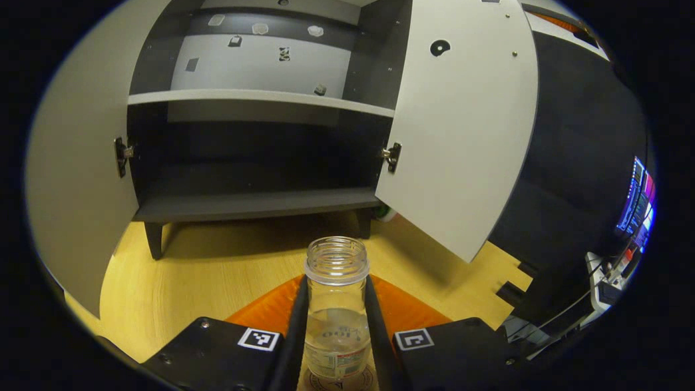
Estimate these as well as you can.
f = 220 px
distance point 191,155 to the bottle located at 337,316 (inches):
19.9
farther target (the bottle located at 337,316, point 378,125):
point 378,125
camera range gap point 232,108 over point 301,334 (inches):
12.8
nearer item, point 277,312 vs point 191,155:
point 277,312
